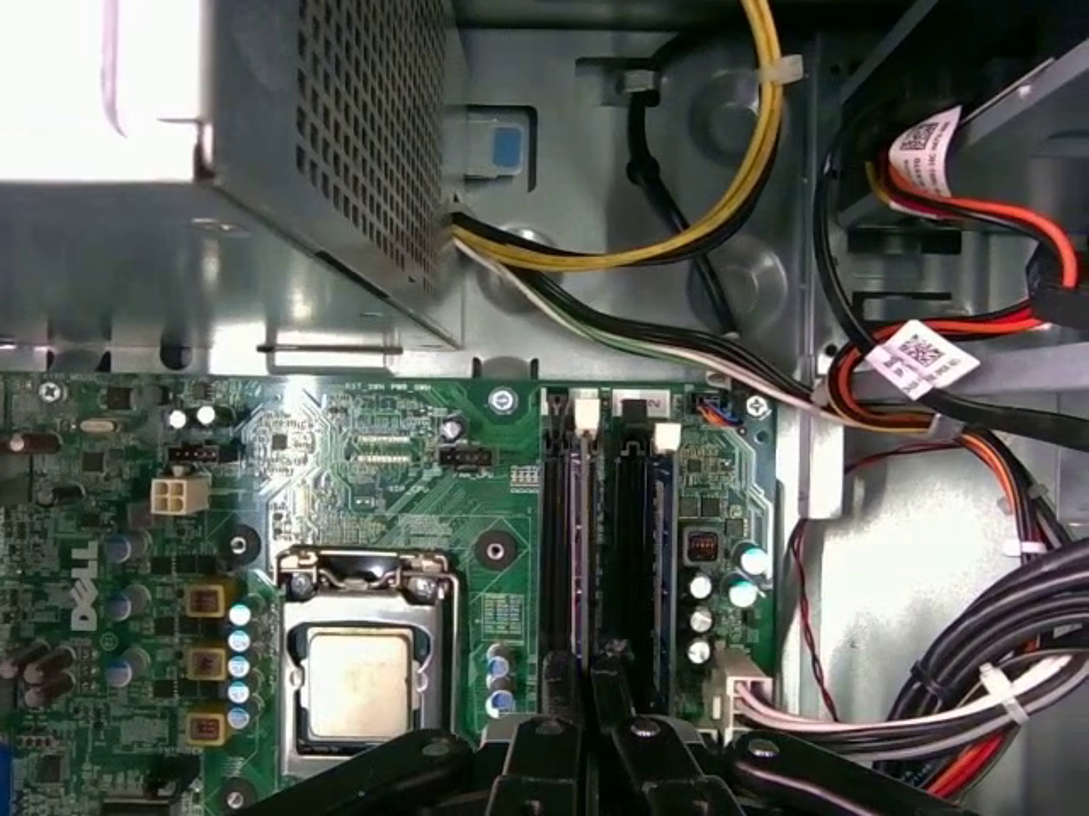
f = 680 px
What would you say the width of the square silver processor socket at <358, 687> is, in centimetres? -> The square silver processor socket at <358, 687>: about 3.1 centimetres.
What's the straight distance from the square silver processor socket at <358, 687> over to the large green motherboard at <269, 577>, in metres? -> Close to 0.041 metres.
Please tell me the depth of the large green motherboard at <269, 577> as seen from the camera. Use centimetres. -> It's roughly 19.6 centimetres from the lens.
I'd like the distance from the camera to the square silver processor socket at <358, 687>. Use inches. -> The camera is 7.5 inches from the square silver processor socket at <358, 687>.
